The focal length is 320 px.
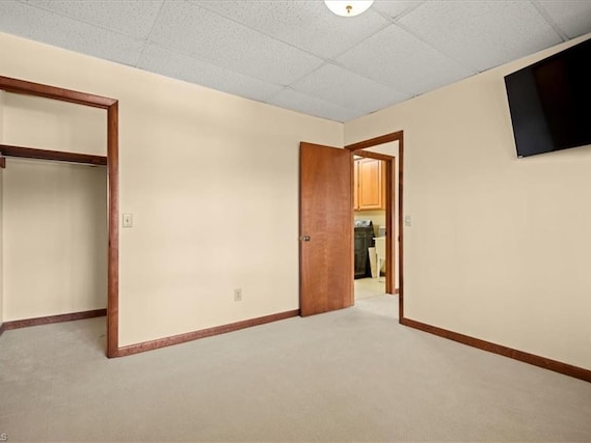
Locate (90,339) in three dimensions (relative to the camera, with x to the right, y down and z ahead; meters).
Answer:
(-1.84, 1.07, 2.91)

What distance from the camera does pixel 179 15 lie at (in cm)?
193

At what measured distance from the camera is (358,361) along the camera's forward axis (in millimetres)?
2433

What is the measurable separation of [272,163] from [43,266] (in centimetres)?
266

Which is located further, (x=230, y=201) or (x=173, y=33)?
(x=230, y=201)

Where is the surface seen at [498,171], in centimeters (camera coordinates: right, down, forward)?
(161, -40, 258)

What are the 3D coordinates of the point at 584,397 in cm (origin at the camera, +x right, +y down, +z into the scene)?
(172, 105, 193)

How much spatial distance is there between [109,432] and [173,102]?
7.86 feet

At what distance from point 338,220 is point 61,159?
2.94m

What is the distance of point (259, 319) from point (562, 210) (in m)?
2.69

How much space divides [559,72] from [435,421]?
7.40 ft

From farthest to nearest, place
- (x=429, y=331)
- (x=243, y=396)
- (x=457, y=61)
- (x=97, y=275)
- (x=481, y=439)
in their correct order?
(x=97, y=275) > (x=429, y=331) > (x=457, y=61) > (x=243, y=396) > (x=481, y=439)

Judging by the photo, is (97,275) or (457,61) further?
(97,275)

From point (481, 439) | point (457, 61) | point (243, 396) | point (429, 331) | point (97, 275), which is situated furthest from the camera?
point (97, 275)

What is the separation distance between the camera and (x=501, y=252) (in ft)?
8.46

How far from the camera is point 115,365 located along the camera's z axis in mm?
2349

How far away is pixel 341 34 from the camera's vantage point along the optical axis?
2127 mm

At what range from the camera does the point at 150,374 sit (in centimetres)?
223

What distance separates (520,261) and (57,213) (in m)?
4.44

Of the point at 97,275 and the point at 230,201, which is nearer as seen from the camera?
the point at 230,201

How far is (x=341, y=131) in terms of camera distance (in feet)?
13.3

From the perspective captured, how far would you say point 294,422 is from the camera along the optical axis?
1.70 m

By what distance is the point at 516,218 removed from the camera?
8.14 feet
